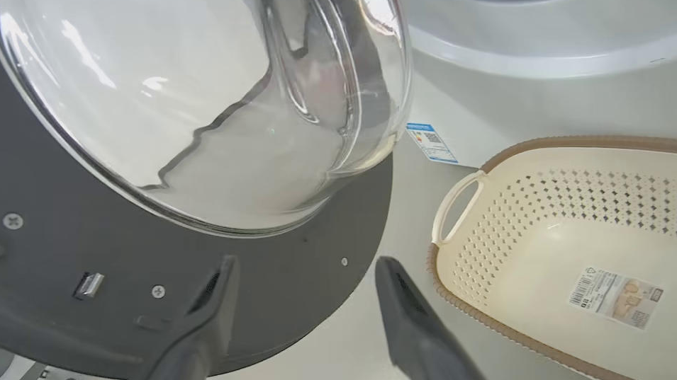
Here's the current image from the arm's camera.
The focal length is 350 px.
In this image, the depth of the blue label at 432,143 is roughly 24.9in.
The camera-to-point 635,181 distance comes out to 15.2in.
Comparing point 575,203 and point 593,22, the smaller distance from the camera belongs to point 593,22.
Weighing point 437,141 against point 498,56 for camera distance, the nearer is point 498,56.
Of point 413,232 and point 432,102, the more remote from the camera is point 413,232.
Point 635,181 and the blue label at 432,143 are 11.6in apart.
